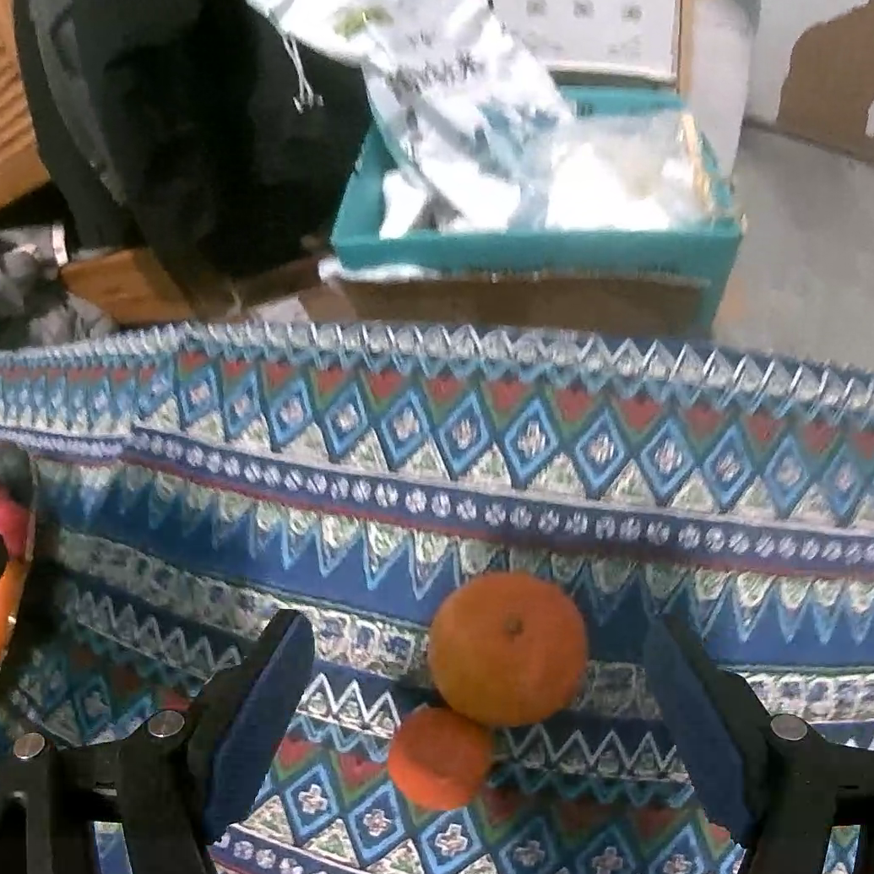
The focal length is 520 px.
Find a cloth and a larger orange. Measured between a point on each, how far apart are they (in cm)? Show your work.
Cloth: at (836, 524), depth ≈ 23.5 cm
Larger orange: at (507, 650), depth ≈ 18.9 cm
Difference in the image plane ≈ 18.8 cm
Depth difference = 23.5 - 18.9 = 4.6 cm
Straight-line distance = sqrt(difference in the image plane^2 + depth difference^2) = sqrt(18.8^2 + 4.6^2) = 19.4 cm
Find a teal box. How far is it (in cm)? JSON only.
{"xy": [700, 254], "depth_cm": 37.1}
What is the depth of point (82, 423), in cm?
33.8
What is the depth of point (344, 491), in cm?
28.0
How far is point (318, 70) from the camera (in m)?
0.354
